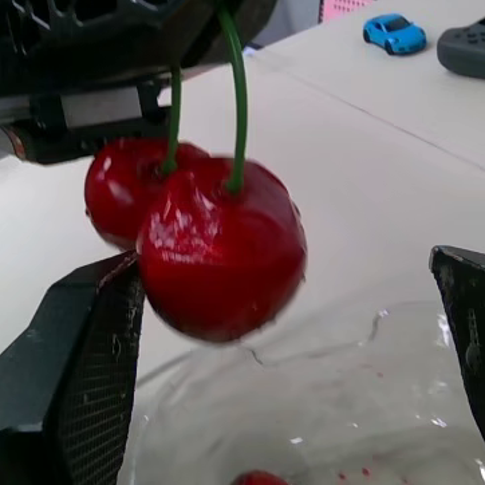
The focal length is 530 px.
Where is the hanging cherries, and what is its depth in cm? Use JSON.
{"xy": [217, 237], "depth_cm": 8.4}
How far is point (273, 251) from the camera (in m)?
0.09
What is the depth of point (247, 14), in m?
0.07
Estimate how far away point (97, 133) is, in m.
0.12
